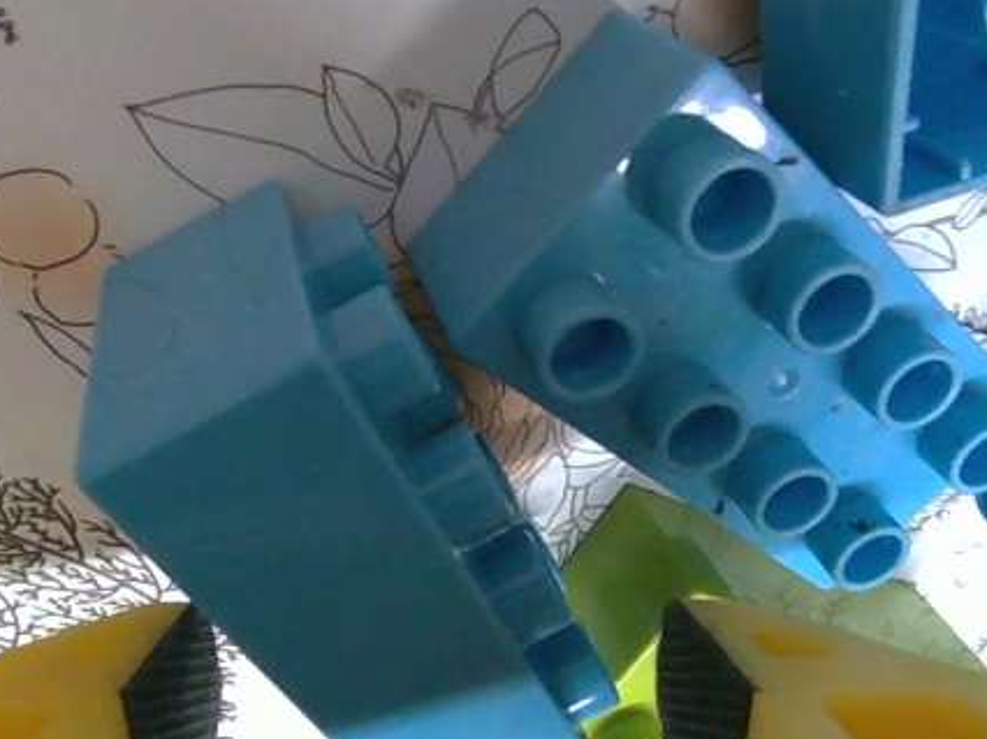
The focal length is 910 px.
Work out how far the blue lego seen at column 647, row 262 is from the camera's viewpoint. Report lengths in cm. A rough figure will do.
Depth: 8 centimetres.

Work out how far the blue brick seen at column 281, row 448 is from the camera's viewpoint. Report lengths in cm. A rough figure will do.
Depth: 6 centimetres.

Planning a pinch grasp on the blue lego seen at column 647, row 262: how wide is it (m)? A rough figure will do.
I'd put it at 0.03 metres.

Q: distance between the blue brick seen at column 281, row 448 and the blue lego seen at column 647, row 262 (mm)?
Approximately 35 millimetres.

